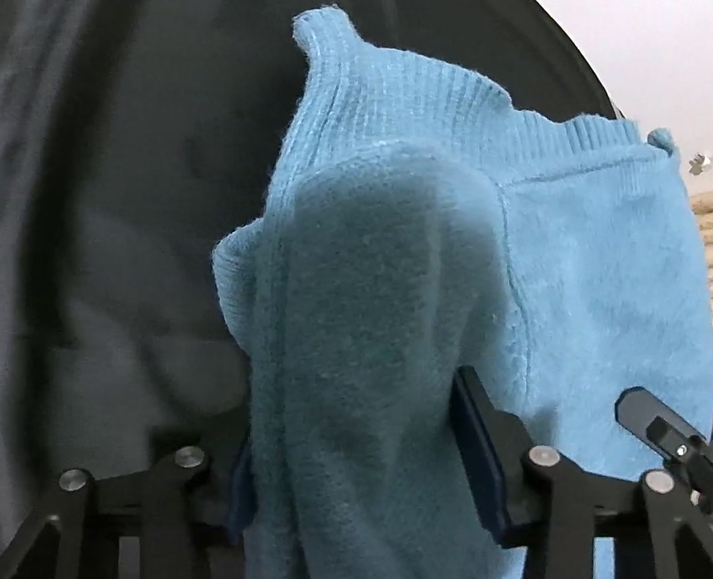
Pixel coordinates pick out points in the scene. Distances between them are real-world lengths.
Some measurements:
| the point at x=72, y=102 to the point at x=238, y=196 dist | 8.3cm |
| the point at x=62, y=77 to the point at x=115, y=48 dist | 2.7cm |
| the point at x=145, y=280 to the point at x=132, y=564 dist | 11.1cm |
